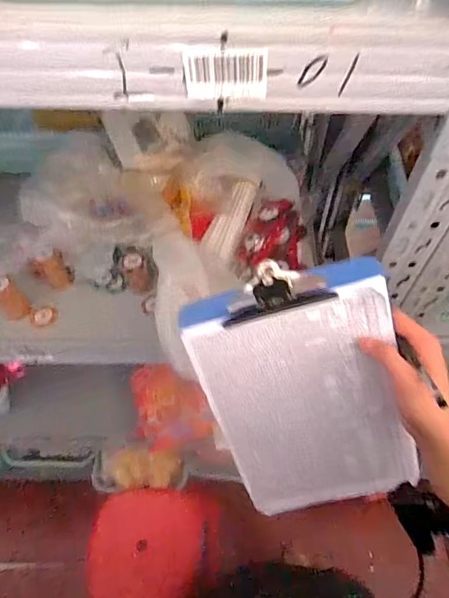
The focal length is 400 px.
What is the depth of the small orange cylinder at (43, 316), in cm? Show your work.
Edges: (29, 320), (57, 313)
Physical span ≈ 4.6 cm
Span in the image = √((57 − 29)² + (320 − 313)²) = 29 px
Depth = focal length × physical span / span in the image = 400 × 4.6 / 29 = 63.4 cm
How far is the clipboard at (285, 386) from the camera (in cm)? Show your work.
Edges: (310, 269), (356, 497)
Physical span ≈ 26.4 cm
Span in the image = √((356 − 310)² + (497 − 269)²) = 233 px
Depth = focal length × physical span / span in the image = 400 × 26.4 / 233 = 45.3 cm
